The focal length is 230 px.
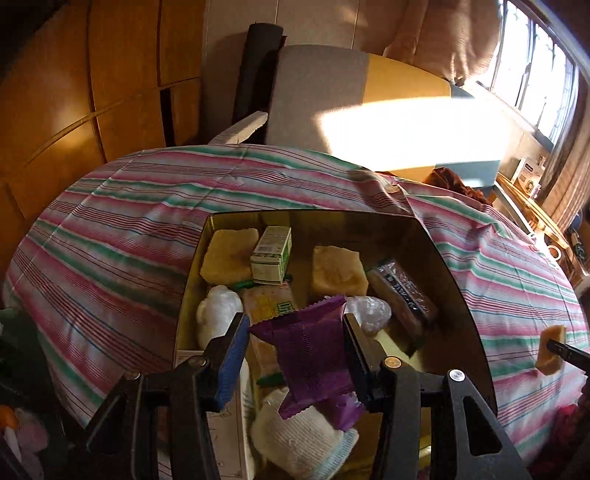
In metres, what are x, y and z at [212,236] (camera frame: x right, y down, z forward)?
(-0.094, -0.026, 0.252)

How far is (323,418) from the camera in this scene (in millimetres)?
133

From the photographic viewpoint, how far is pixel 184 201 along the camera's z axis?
13.70 inches

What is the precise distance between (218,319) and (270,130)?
36.15 inches

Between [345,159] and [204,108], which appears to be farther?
[204,108]

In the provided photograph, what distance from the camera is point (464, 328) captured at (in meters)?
0.19

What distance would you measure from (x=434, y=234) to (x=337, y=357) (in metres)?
0.36

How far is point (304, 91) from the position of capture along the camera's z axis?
0.74m

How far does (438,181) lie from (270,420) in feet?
2.48

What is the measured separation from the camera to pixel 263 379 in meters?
0.17

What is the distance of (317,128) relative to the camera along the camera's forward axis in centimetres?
83.2

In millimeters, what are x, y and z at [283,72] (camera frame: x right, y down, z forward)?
(-41, -769, 707)

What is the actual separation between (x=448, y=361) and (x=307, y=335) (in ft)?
0.69

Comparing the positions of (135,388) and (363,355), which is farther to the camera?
(363,355)

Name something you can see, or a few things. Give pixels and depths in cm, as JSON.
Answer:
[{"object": "open tin box", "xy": [446, 277], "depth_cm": 22.2}, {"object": "purple packet", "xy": [308, 355], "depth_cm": 10.3}]

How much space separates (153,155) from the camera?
18.20 inches

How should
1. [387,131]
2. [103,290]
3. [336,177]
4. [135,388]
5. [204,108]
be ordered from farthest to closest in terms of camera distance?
[204,108] > [387,131] > [336,177] > [103,290] > [135,388]

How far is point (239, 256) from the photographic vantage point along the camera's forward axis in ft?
0.76
